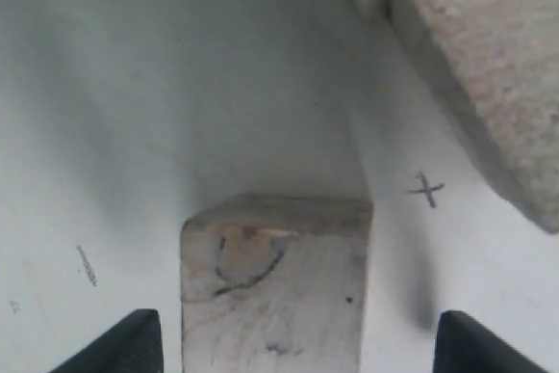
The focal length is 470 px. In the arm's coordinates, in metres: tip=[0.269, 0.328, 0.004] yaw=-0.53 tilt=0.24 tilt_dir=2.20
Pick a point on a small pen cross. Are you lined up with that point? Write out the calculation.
Small pen cross: at (427, 190)
Spot straight below the gripper: (295, 339)
Offset right in the picture ≈ 0.030 m
Offset up in the picture ≈ 0.035 m
Picture right, in the arm's axes = (cos(yaw), sin(yaw)) = (cos(-0.53), sin(-0.53)) = (0.863, -0.506)
Picture up, in the arm's axes = (-sin(yaw), cos(yaw)) = (0.506, 0.863)
Move = offset right × picture right + offset up × picture up = 0.030 × (0.863, -0.506) + 0.035 × (0.506, 0.863) = (0.044, 0.015) m
Goal = tip + move = (0.269, 0.328) + (0.044, 0.015) = (0.313, 0.343) m
Length of the move = √(0.044² + 0.015²) = 0.046 m
Lined up (within 0.02 m)? 0.046 ≥ 0.02, so no
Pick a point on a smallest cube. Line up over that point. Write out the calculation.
Smallest cube: at (273, 309)
Spot straight below the gripper: (295, 339)
Offset right in the picture ≈ -0.001 m
Offset up in the picture ≈ 0.017 m
Picture right, in the arm's axes = (cos(yaw), sin(yaw)) = (cos(-0.53), sin(-0.53)) = (0.863, -0.506)
Picture up, in the arm's axes = (-sin(yaw), cos(yaw)) = (0.506, 0.863)
Move = offset right × picture right + offset up × picture up = -0.001 × (0.863, -0.506) + 0.017 × (0.506, 0.863) = (0.008, 0.015) m
Goal = tip + move = (0.269, 0.328) + (0.008, 0.015) = (0.277, 0.343) m
Length of the move = √(0.008² + 0.015²) = 0.017 m
Lined up already (within 0.02 m)? 0.017 < 0.02, so yes
